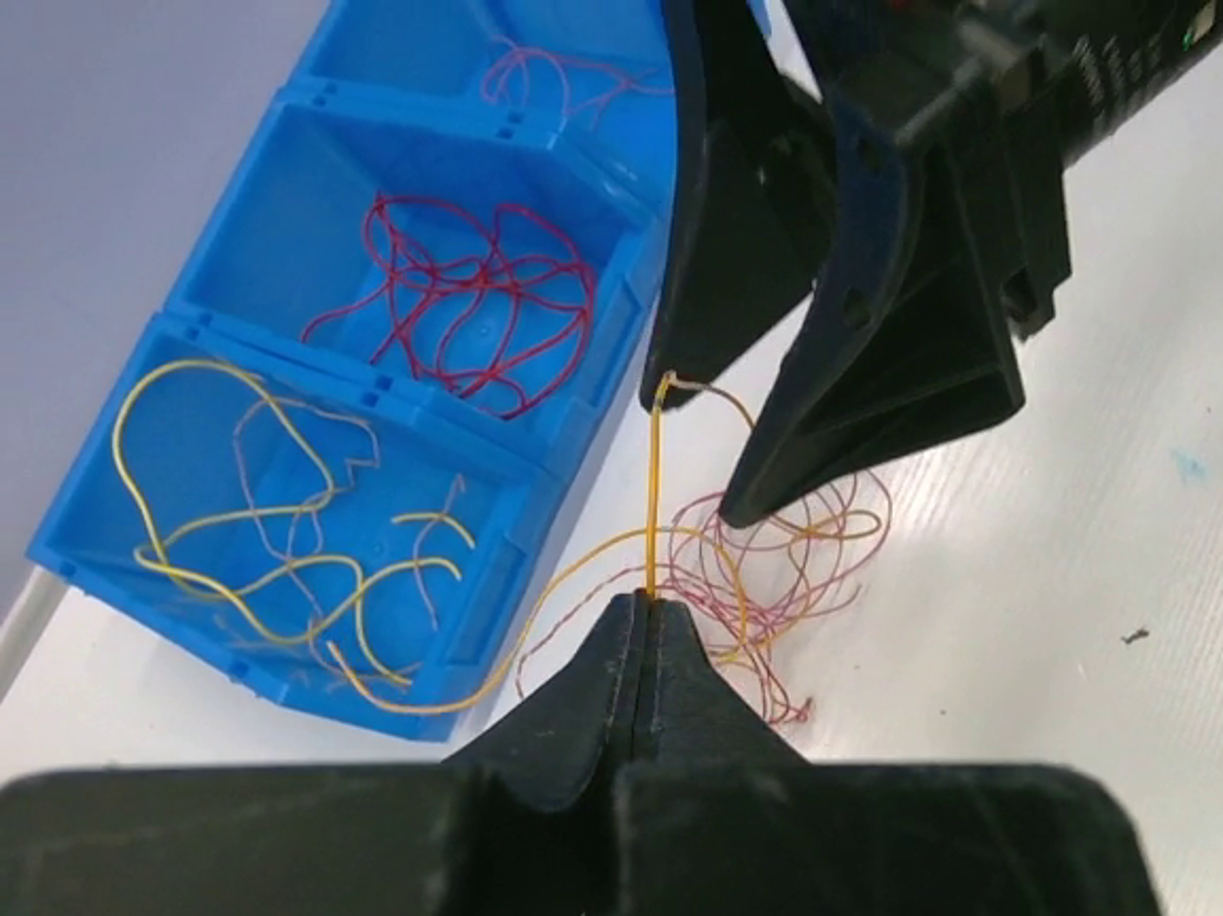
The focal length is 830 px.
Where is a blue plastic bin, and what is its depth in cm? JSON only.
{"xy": [280, 259], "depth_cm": 50.5}
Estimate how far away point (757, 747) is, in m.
0.081
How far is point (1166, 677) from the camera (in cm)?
36.7
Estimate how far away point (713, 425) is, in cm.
46.5
